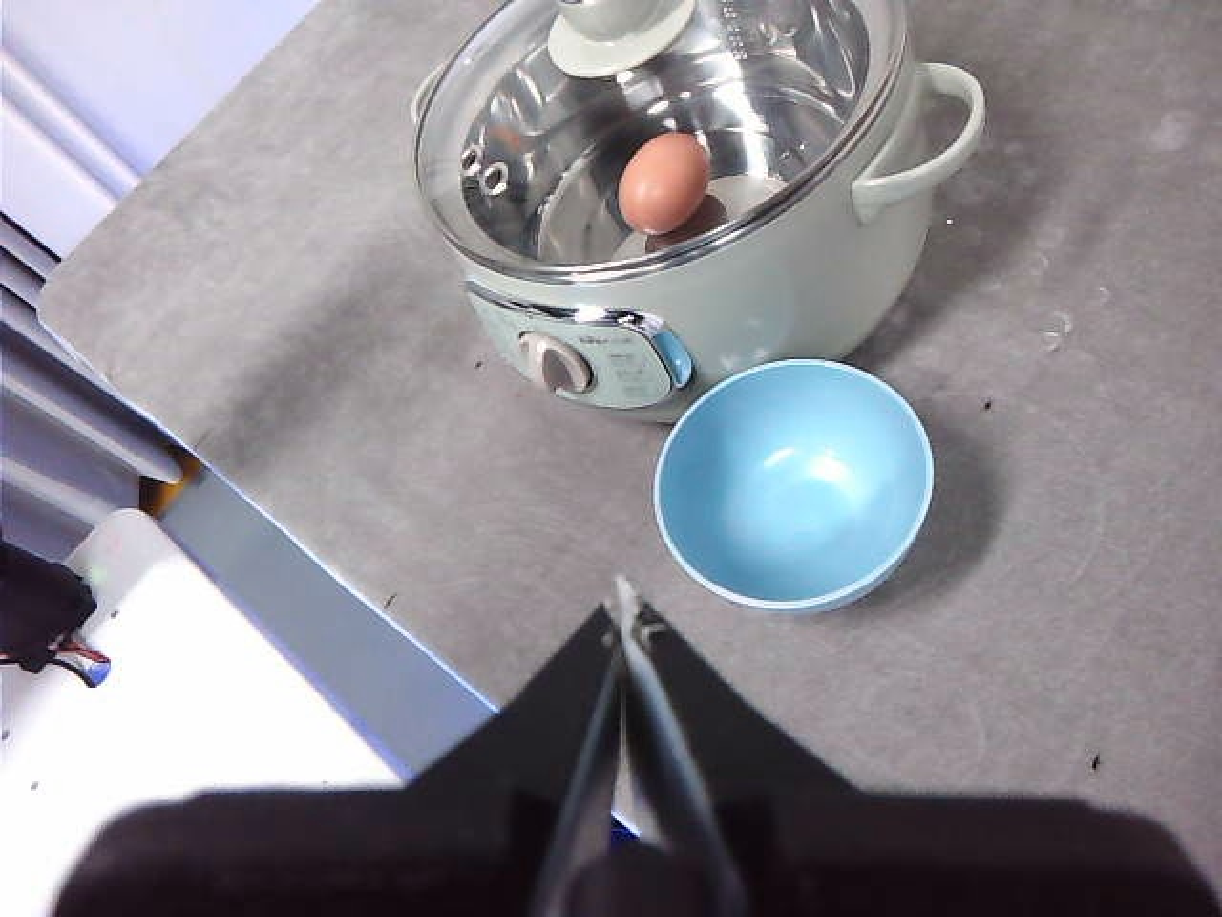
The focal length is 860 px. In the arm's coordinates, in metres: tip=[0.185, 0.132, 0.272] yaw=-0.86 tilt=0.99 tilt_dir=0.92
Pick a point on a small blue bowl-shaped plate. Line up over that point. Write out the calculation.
Small blue bowl-shaped plate: pixel (795, 476)
Where the gripper would land: (814, 875)
Gap right in the image ≈ 0.012 m, after correcting for the viewing angle (in raw pixels, the point is left of the landing spot)
Gap up in the image ≈ 0.173 m
Image right, in the arm's axes = (cos(yaw), sin(yaw)) = (cos(-0.86), sin(-0.86)) = (0.652, -0.758)
Image up, in the arm's axes = (-sin(yaw), cos(yaw)) = (0.758, 0.652)
Move = gap right * image right + gap up * image up = 0.012 * (0.652, -0.758) + 0.173 * (0.758, 0.652) = (0.139, 0.104) m
Goal = tip + move = (0.185, 0.132) + (0.139, 0.104) = (0.324, 0.236) m
Length of the move = sqrt(0.139^2 + 0.104^2) = 0.174 m
Lined up to begin with (within 0.02 m)? 0.174 >= 0.02, so no
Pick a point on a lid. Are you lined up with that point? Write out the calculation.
Lid: pixel (774, 81)
Where the gripper would land: (814, 875)
Gap right in the image ≈ 0.031 m, after correcting for the viewing angle (in raw pixels, the point is left of the landing spot)
Gap up in the image ≈ 0.361 m
Image right, in the arm's axes = (cos(yaw), sin(yaw)) = (cos(-0.86), sin(-0.86)) = (0.652, -0.758)
Image up, in the arm's axes = (-sin(yaw), cos(yaw)) = (0.758, 0.652)
Move = gap right * image right + gap up * image up = 0.031 * (0.652, -0.758) + 0.361 * (0.758, 0.652) = (0.294, 0.212) m
Goal = tip + move = (0.185, 0.132) + (0.294, 0.212) = (0.479, 0.344) m
Length of the move = sqrt(0.294^2 + 0.212^2) = 0.362 m
Lined up (within 0.02 m)? 0.362 >= 0.02, so no
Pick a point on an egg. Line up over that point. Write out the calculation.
Egg: pixel (663, 182)
Where the gripper would land: (814, 875)
Gap right in the image ≈ -0.031 m
Gap up in the image ≈ 0.308 m
Image right, in the arm's axes = (cos(yaw), sin(yaw)) = (cos(-0.86), sin(-0.86)) = (0.652, -0.758)
Image up, in the arm's axes = (-sin(yaw), cos(yaw)) = (0.758, 0.652)
Move = gap right * image right + gap up * image up = -0.031 * (0.652, -0.758) + 0.308 * (0.758, 0.652) = (0.213, 0.224) m
Goal = tip + move = (0.185, 0.132) + (0.213, 0.224) = (0.398, 0.356) m
Length of the move = sqrt(0.213^2 + 0.224^2) = 0.309 m
Lined up to begin with (within 0.02 m)? 0.309 >= 0.02, so no
